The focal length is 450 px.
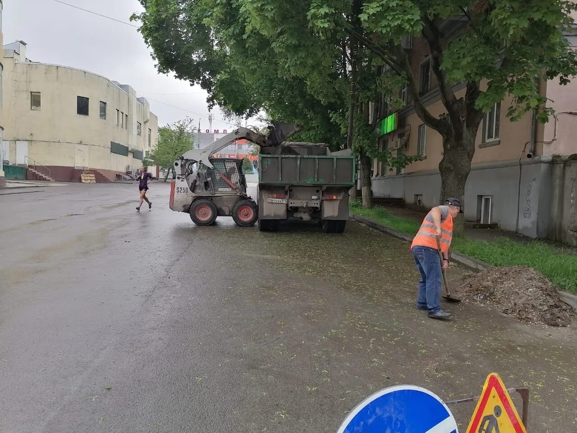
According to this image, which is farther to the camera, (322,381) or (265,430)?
(322,381)

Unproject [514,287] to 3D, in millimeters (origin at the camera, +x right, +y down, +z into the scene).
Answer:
(3113, 984, 6168)

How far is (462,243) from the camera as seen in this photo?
10.1 metres

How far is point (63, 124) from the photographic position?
1673 inches

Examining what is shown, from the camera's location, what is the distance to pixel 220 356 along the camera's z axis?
13.4ft

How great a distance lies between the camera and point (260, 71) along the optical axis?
42.5 feet

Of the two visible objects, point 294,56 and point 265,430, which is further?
point 294,56

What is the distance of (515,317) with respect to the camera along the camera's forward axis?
567 centimetres

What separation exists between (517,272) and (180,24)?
16336mm

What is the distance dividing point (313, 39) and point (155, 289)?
6656mm

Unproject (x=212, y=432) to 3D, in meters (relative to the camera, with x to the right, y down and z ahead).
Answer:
(-0.49, 1.39, 2.89)

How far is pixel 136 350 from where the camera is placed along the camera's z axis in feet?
13.6

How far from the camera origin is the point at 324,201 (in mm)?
12609

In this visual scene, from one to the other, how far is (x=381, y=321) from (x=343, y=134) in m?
16.3

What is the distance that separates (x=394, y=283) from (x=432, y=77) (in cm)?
1558

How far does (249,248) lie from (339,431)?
8.35 m

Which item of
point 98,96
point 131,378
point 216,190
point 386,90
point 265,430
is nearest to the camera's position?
point 265,430

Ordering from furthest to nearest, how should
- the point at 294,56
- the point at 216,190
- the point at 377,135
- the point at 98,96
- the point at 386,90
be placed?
the point at 98,96 → the point at 377,135 → the point at 386,90 → the point at 216,190 → the point at 294,56

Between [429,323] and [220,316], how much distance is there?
2.46m

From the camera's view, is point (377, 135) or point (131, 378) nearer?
point (131, 378)

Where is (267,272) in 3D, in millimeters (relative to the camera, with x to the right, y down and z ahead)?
(-354, 948, 7562)

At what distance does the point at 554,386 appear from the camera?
377 centimetres

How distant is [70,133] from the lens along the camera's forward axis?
42.8 meters
